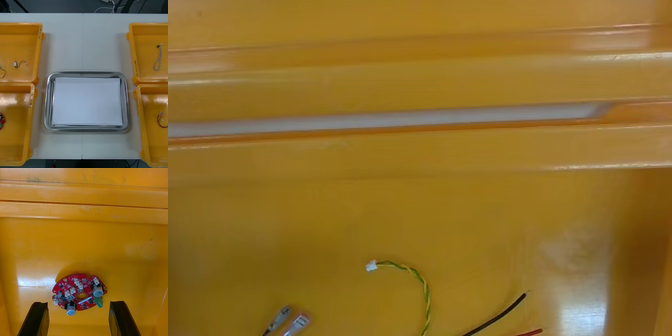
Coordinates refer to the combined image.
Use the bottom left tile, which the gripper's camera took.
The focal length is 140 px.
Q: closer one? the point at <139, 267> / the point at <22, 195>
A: the point at <22, 195>
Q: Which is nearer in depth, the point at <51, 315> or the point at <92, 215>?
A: the point at <92, 215>
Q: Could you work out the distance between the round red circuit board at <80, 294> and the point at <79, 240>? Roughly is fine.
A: 0.10 m
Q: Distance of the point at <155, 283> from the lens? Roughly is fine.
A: 0.25 m
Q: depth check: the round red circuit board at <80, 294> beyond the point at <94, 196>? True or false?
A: true
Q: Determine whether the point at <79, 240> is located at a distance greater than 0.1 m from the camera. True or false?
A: true
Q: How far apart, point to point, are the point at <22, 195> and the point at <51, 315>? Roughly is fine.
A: 0.24 m
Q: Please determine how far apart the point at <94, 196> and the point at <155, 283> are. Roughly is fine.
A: 0.20 m
